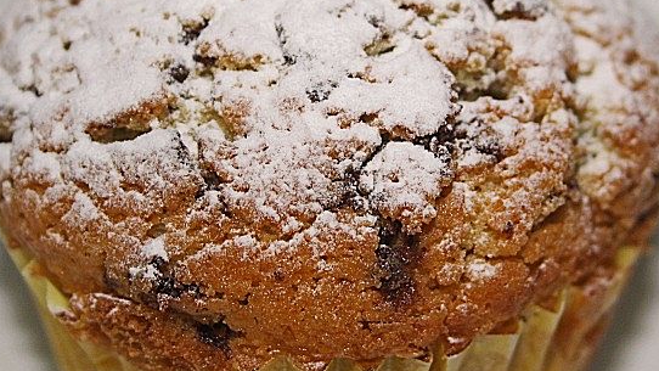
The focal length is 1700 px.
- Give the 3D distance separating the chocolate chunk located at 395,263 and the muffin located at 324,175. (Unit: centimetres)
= 1.1
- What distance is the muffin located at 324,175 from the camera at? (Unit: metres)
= 0.170
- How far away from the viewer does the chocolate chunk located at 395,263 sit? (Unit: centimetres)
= 17.1
